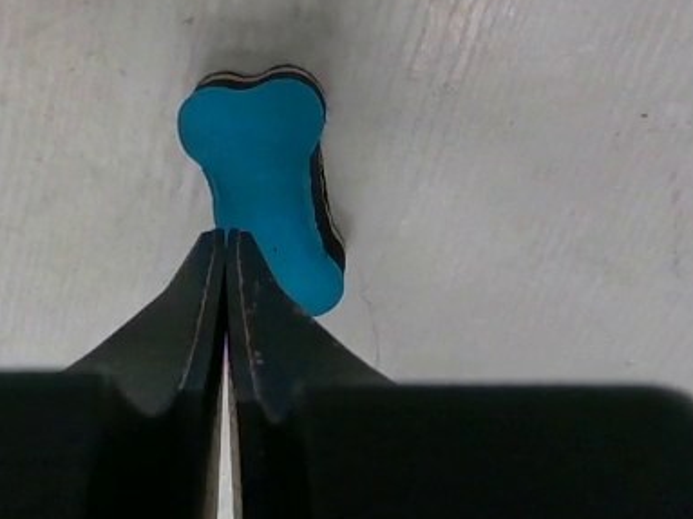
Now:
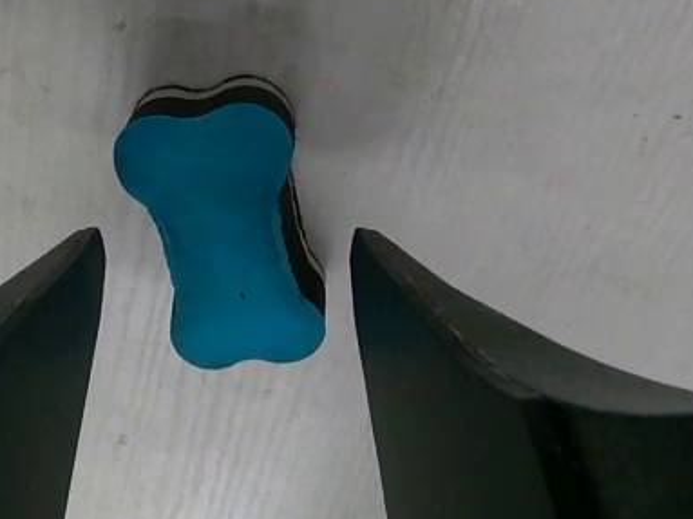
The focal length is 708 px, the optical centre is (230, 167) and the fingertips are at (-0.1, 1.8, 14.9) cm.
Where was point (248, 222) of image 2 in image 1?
[283, 181]
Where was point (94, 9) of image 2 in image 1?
[170, 7]
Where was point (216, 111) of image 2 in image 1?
[264, 84]
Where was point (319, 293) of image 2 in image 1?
[340, 256]
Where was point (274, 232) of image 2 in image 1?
[304, 191]
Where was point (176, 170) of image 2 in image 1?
[228, 133]
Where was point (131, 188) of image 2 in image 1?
[189, 149]
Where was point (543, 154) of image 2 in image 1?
[532, 144]
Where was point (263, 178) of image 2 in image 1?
[298, 143]
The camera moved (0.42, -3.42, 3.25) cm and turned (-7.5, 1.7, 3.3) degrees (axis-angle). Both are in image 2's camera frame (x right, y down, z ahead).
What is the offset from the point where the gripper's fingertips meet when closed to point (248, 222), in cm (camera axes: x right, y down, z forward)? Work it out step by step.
Match in image 1: (283, 181)
Lens distortion: small
With the camera's turn undone = (283, 181) rotated by (7.5, -1.7, -3.3) degrees = (260, 86)
Disparity in y = 86 − 222 = -136 px
Pixels from centre = 86 − 167 = -81 px
Depth = (focal length × move down − pixels from centre × move ahead) / disparity = (708 × (-3.42) − (-81) × 3.25) / (-136) = (-2421.36 − (-263.25)) / (-136) = -2158.11 / (-136) = 15.9 cm
Right of the camera = (x − centre x) × depth / focal length = (248 − 230) × 15.9 / 708 = 0.4 cm
Down from the camera = (y − centre y) × depth / focal length = (222 − 167) × 15.9 / 708 = 1.2 cm
From the fingertips = (right, down, depth) − fingertips = (0.4, 1.2, 15.9) − (-0.1, 1.8, 14.9) = (0.5, -0.6, 1.0) cm
Would the fingertips close on that exact spot? maybe
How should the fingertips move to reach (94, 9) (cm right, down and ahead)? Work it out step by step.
Match in image 1: (170, 7)
Lens distortion: small
With the camera's turn undone = (170, 7) rotated by (7.5, -1.7, -3.3) degrees = (134, -90)
Disparity in y = -90 − 9 = -99 px
Pixels from centre = -90 − 167 = -257 px
Depth = (focal length × move down − pixels from centre × move ahead) / disparity = (708 × (-3.42) − (-257) × 3.25) / (-99) = (-2421.36 − (-835.25)) / (-99) = -1586.11 / (-99) = 16.0 cm
Right of the camera = (x − centre x) × depth / focal length = (94 − 230) × 16.0 / 708 = -3.1 cm
Down from the camera = (y − centre y) × depth / focal length = (9 − 167) × 16.0 / 708 = -3.6 cm
From the fingertips = (right, down, depth) − fingertips = (-3.1, -3.6, 16.0) − (-0.1, 1.8, 14.9) = (-3.0, -5.4, 1.1) cm
Would the fingertips close on that exact spot? no
